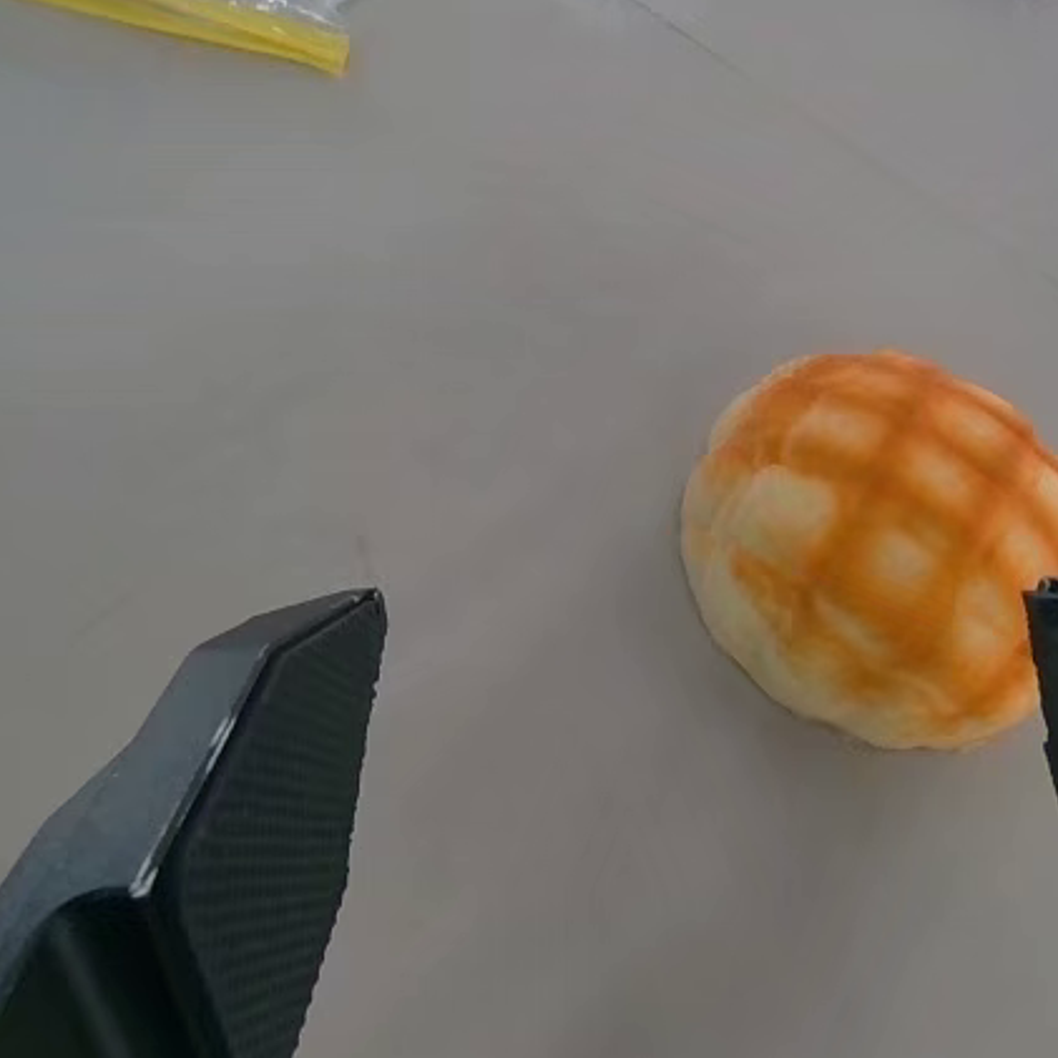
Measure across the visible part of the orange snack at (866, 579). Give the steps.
True size ≈ 7.7 cm
Endpoints: (798, 712), (969, 382)
Size in the image = √((969 − 798)² + (712 − 382)²) = 372 px
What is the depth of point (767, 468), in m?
0.194
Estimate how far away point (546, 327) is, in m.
0.250
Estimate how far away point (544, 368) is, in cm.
24.1
